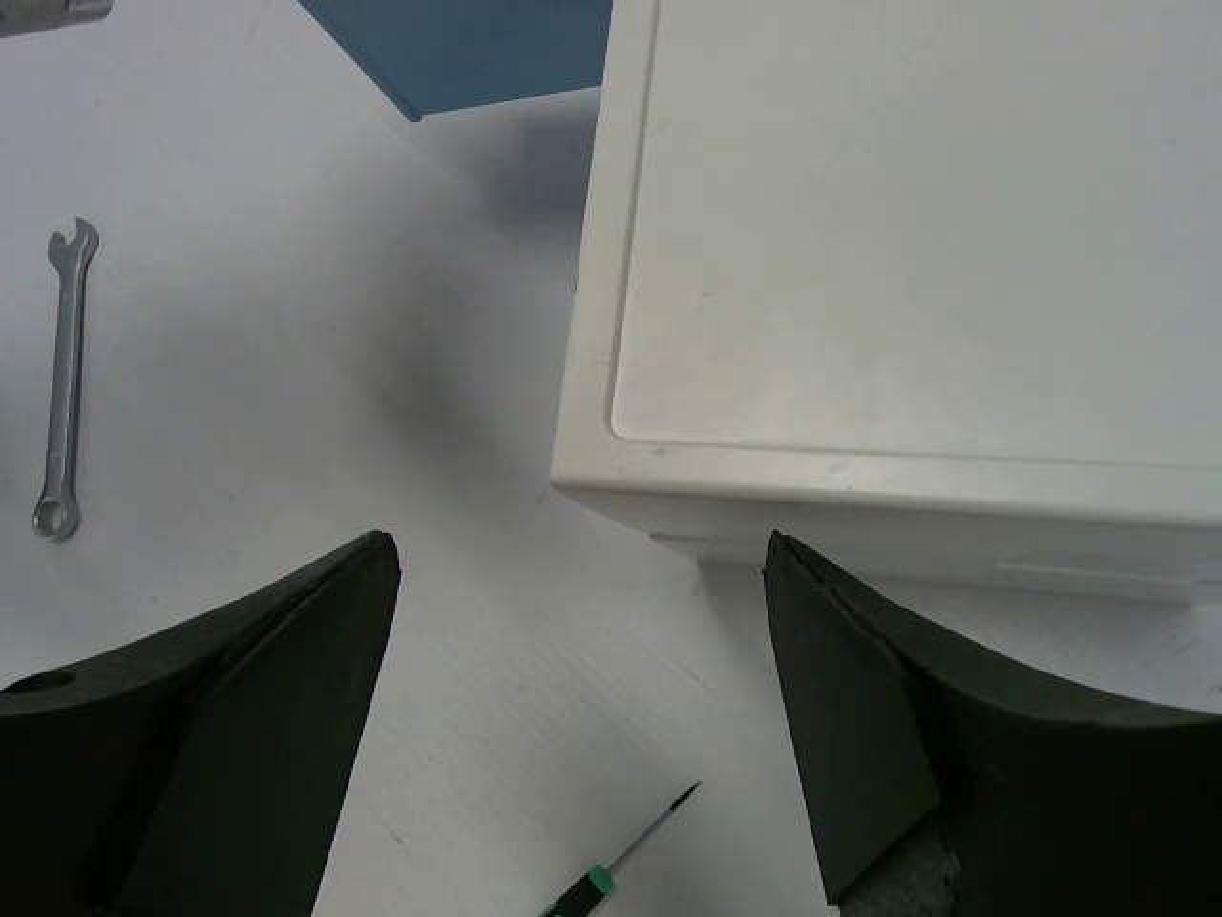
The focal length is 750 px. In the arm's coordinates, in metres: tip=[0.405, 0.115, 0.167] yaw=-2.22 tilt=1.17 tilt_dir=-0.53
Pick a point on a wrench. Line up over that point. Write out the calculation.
Wrench: at (62, 373)
Spot straight below the gripper: (696, 613)
Offset right in the image ≈ -0.345 m
Offset up in the image ≈ 0.130 m
Image right, in the arm's axes = (cos(yaw), sin(yaw)) = (cos(-2.22), sin(-2.22)) = (-0.605, -0.797)
Image up, in the arm's axes = (-sin(yaw), cos(yaw)) = (0.797, -0.605)
Move = offset right · image right + offset up · image up = -0.345 · (-0.605, -0.797) + 0.130 · (0.797, -0.605) = (0.312, 0.196) m
New position = tip + move = (0.405, 0.115) + (0.312, 0.196) = (0.717, 0.311) m
Distance to move = √(0.312² + 0.196²) = 0.368 m
Lined up before the move (within 0.02 m)? 0.368 ≥ 0.02, so no
